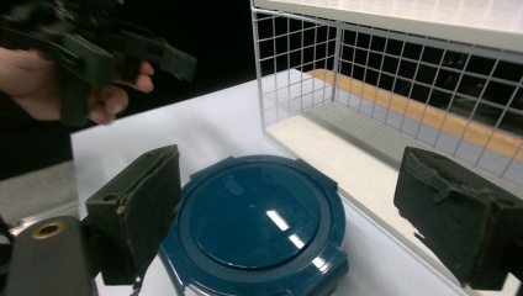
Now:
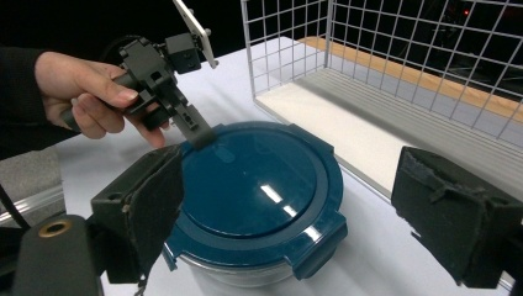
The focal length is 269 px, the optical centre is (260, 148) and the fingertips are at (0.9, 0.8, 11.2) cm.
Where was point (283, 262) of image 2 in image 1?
[286, 295]
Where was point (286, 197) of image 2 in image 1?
[291, 232]
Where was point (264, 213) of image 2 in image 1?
[269, 247]
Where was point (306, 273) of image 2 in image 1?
out of view
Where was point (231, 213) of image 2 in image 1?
[238, 245]
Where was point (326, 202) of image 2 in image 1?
[328, 238]
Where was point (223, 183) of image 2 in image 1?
[232, 215]
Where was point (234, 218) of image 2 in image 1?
[241, 250]
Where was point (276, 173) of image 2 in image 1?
[283, 207]
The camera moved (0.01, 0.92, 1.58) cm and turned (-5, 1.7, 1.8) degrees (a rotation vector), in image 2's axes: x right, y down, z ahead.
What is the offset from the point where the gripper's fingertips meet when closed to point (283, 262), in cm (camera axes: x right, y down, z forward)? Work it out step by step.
Same point in image 1: (286, 295)
Lens distortion: small
Corrected for the turn = (286, 295) rotated by (5, -1.7, -1.8) degrees = (281, 265)
Shift in y = 265 − 262 = 3 px, too small to triangulate
Depth ≈ 15.7 cm
Right of the camera = (x − centre x) × depth ÷ focal length = (283 − 260) × 15.7 ÷ 269 = 1.3 cm
Down from the camera = (y − centre y) × depth ÷ focal length = (262 − 148) × 15.7 ÷ 269 = 6.7 cm
From the fingertips = (right, down, depth) − fingertips = (1.3, 6.7, 15.7) − (0.9, 0.8, 11.2) = (0.4, 5.9, 4.5) cm
If I closed now, would that point be between the fingertips? no
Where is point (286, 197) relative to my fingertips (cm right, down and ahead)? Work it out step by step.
Same point in image 1: (291, 232)
Lens distortion: small
Corrected for the turn = (291, 232) rotated by (5, -1.7, -1.8) degrees = (285, 206)
Shift in y = 206 − 197 = 9 px, too small to triangulate
Depth ≈ 18.9 cm
Right of the camera = (x − centre x) × depth ÷ focal length = (286 − 260) × 18.9 ÷ 269 = 1.8 cm
Down from the camera = (y − centre y) × depth ÷ focal length = (197 − 148) × 18.9 ÷ 269 = 3.4 cm
From the fingertips = (right, down, depth) − fingertips = (1.8, 3.4, 18.9) − (0.9, 0.8, 11.2) = (0.9, 2.6, 7.7) cm
If I closed now, would that point be between the fingertips? no
